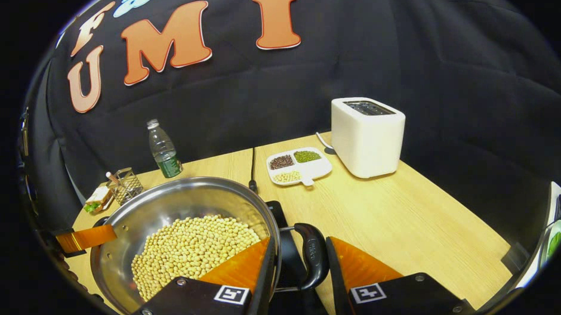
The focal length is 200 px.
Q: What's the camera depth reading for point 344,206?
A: 34 cm
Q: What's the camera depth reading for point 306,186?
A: 42 cm
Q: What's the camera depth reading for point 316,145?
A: 61 cm
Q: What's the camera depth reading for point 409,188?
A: 34 cm
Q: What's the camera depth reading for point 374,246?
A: 24 cm
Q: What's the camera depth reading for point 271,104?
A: 68 cm
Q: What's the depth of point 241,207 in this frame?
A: 23 cm
